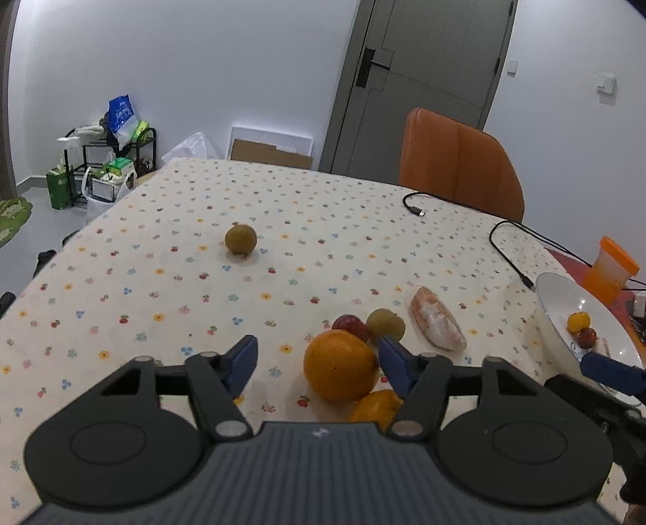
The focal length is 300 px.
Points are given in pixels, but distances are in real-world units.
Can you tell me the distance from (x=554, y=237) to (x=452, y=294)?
3.498 ft

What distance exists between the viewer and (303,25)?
1170 millimetres

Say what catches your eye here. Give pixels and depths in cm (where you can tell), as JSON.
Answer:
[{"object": "peeled pomelo wedge", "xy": [435, 323], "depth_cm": 21.9}, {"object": "orange-lidded cup", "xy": [612, 268]}, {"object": "black cable", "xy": [490, 237]}, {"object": "orange chair", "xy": [460, 165], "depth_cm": 67.2}, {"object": "brown-green fruit", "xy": [386, 323], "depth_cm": 20.1}, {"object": "big orange", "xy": [339, 364], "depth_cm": 15.0}]

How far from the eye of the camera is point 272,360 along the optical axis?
181 millimetres

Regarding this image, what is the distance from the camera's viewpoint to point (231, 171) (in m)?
0.415

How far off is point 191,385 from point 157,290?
0.152m

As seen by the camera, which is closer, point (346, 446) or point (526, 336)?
point (346, 446)

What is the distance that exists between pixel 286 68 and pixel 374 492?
169.4cm

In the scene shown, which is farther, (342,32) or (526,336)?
(342,32)

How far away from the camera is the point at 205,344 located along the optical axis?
17.7 cm

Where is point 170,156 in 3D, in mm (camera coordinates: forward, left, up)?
(1345, 779, 591)

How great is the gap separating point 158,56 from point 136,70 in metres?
0.167

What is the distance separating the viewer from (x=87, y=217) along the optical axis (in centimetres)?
126.5

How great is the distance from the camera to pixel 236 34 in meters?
1.178

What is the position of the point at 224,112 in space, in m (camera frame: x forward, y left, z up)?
(1.436, 0.528, 0.872)

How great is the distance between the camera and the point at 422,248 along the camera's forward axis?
34.1cm

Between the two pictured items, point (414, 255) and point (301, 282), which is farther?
point (414, 255)

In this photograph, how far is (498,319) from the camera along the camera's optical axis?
26.1 centimetres
